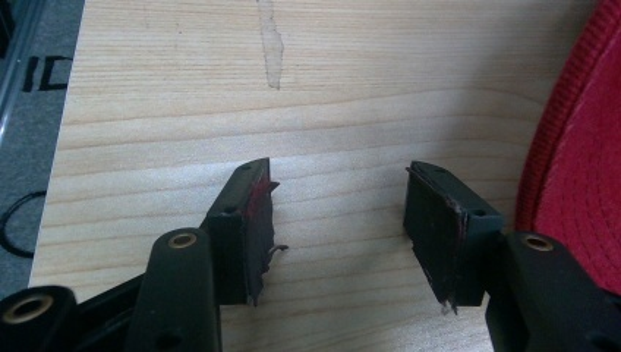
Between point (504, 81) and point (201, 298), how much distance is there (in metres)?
0.158

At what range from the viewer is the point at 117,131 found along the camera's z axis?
0.119 metres

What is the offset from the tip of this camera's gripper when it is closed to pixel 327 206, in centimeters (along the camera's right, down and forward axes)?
(-0.3, 0.4, 0.8)

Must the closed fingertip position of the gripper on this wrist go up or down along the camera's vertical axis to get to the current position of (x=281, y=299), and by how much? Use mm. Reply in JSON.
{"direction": "down", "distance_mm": 35}

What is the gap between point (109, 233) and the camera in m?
0.107

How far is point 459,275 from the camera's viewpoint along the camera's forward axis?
75 millimetres

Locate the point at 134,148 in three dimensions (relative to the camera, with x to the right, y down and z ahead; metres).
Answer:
(-0.065, -0.010, 0.117)

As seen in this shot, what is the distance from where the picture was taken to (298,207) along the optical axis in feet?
0.395

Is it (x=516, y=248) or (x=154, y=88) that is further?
(x=154, y=88)

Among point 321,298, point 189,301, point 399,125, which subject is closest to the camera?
point 189,301

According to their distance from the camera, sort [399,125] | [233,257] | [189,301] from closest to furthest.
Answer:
[189,301] < [233,257] < [399,125]

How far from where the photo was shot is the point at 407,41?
0.148m

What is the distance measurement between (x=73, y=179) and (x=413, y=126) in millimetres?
131

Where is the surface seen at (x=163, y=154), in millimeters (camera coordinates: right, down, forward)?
(-55, -8, 118)

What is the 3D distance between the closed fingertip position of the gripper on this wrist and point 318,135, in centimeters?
3.0

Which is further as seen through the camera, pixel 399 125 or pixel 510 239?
pixel 399 125

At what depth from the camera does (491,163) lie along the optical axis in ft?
0.431

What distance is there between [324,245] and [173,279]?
65 mm

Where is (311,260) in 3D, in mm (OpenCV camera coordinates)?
(0, 30, 114)

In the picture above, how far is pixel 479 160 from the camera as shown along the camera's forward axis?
131 mm

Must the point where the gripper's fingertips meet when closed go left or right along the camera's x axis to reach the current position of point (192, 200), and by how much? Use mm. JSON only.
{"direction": "left", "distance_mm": 52}

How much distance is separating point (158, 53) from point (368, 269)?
122 mm

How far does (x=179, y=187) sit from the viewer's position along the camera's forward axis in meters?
0.115

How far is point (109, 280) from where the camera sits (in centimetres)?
10.3

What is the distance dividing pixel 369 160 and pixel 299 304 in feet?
0.198

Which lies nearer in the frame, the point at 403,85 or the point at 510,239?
the point at 510,239
